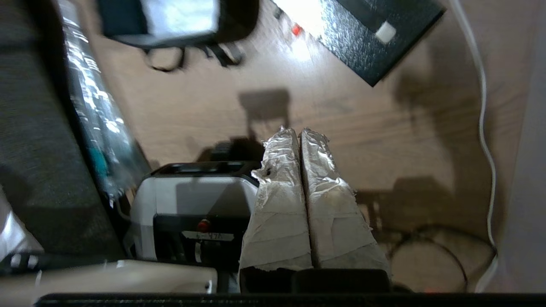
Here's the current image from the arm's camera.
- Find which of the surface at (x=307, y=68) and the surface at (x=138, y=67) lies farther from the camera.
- The surface at (x=138, y=67).
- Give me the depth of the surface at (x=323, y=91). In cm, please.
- 69.4 cm.
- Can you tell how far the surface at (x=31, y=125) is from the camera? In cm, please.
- 71.6 cm.
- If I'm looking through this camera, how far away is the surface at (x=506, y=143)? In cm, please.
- 61.6 cm.
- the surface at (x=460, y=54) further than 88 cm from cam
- No.
